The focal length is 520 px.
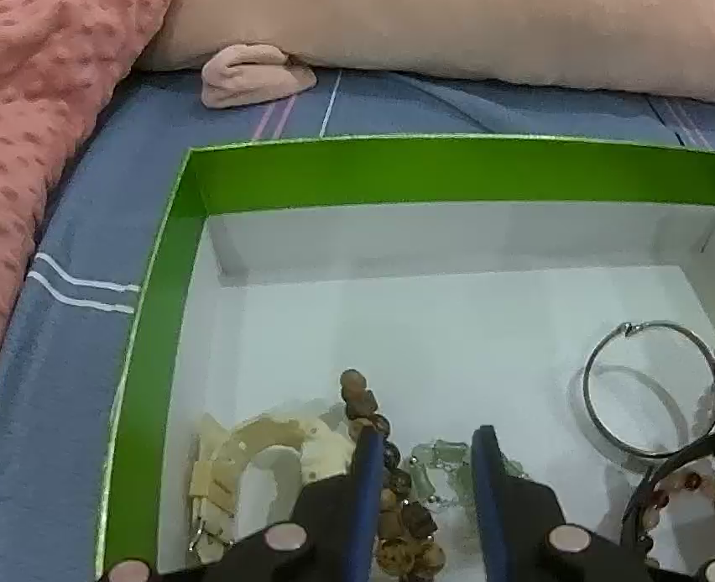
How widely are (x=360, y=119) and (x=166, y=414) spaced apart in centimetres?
25.7

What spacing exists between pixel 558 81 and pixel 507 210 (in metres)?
0.212

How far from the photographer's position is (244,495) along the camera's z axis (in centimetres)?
17.7

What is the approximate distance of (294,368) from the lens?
0.701 ft

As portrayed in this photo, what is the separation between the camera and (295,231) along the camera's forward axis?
0.229 meters

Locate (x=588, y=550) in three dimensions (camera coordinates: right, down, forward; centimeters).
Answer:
(3.5, 4.1, 6.8)

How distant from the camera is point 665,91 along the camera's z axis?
1.205 ft

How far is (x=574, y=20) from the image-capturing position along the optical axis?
314mm

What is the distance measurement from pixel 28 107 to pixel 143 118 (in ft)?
0.332

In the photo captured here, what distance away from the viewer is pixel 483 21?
32.6 cm

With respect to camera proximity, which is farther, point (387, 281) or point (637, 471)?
point (387, 281)

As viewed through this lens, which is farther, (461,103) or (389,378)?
(461,103)

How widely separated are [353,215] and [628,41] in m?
0.275

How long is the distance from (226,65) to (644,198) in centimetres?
28.6

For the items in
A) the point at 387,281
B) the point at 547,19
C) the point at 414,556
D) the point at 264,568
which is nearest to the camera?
the point at 264,568

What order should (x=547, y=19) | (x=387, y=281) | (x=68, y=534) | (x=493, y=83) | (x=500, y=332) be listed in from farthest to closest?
(x=493, y=83), (x=547, y=19), (x=387, y=281), (x=500, y=332), (x=68, y=534)

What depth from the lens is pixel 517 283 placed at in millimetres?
242

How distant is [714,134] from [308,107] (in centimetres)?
34.6

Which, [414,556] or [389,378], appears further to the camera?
[389,378]

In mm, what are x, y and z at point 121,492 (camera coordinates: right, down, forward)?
(-60, 49, 112)

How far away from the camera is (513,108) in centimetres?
35.4

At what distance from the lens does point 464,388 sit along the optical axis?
20.5cm

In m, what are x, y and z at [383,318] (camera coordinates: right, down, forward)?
(0.011, 0.012, 0.230)
